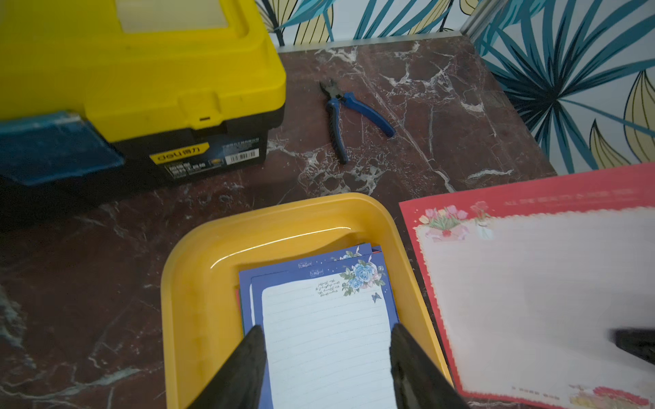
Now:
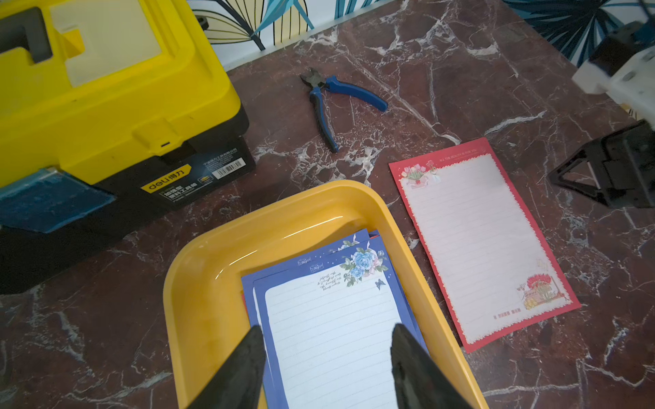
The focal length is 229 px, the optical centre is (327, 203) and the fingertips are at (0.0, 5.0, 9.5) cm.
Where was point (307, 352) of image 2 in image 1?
[299, 357]
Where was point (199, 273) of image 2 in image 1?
[195, 261]
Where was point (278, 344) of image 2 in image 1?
[271, 346]
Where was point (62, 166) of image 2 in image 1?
[87, 115]
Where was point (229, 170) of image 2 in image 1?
[242, 158]
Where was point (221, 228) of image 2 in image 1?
[234, 218]
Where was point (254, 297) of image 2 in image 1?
[250, 294]
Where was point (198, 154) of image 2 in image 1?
[222, 135]
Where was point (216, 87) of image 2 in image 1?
[272, 77]
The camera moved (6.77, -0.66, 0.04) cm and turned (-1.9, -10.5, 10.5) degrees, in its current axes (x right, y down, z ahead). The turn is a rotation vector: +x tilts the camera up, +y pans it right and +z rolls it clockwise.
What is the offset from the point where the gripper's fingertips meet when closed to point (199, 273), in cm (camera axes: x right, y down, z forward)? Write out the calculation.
Match in image 1: (195, 261)
Lens distortion: small
Without the rotation = (195, 261) rotated by (1.9, 10.5, -10.5) degrees = (257, 266)
Parallax in x = 257 - 199 = 58 px
Pixels from centre = 257 - 327 = -70 px
Depth = (focal length * move right - pixels from centre * move ahead) / parallax = (229 * 6.77 - (-70) * 0.04) / 58 = (1550.33 - (-2.8)) / 58 = 1553.13 / 58 = 26.8 cm
Right of the camera ≈ -15.0 cm
Down from the camera ≈ 7.7 cm
Offset = (right, down, depth) - fingertips = (-15.0, 7.7, 26.8) - (0.0, 5.0, 9.5) = (-15.0, 2.7, 17.3) cm
Between the fingers? no
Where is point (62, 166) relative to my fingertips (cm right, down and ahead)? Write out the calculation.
Match in image 1: (87, 115)
Lens distortion: small
Without the rotation = (87, 115) rotated by (1.9, 10.5, -10.5) degrees = (150, 156)
Parallax in x = 150 - 62 = 88 px
Pixels from centre = 150 - 327 = -177 px
Depth = (focal length * move right - pixels from centre * move ahead) / parallax = (229 * 6.77 - (-177) * 0.04) / 88 = (1550.33 - (-7.08)) / 88 = 1557.41 / 88 = 17.7 cm
Right of the camera ≈ -20.5 cm
Down from the camera ≈ -2.7 cm
Offset = (right, down, depth) - fingertips = (-20.5, -2.7, 17.7) - (0.0, 5.0, 9.5) = (-20.5, -7.7, 8.2) cm
Between the fingers? no
